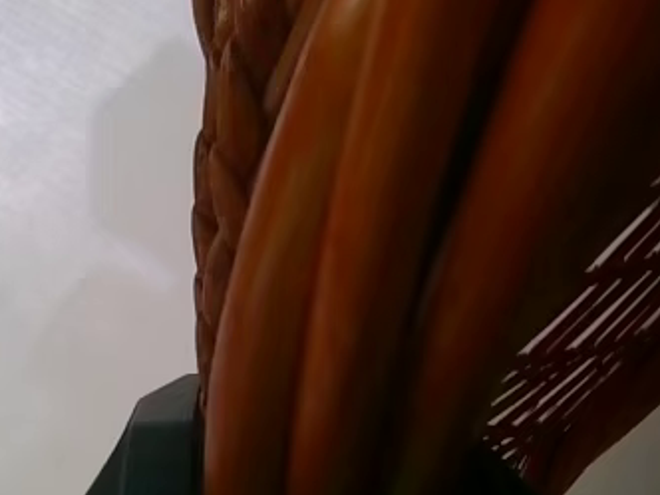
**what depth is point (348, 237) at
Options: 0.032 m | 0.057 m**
0.057 m

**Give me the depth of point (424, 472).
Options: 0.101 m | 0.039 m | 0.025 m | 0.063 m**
0.063 m

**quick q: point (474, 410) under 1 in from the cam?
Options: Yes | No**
No

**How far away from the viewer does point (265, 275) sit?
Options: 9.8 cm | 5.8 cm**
5.8 cm

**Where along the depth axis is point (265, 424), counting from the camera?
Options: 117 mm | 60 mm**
60 mm

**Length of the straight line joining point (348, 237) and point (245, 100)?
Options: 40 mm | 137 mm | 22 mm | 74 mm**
22 mm

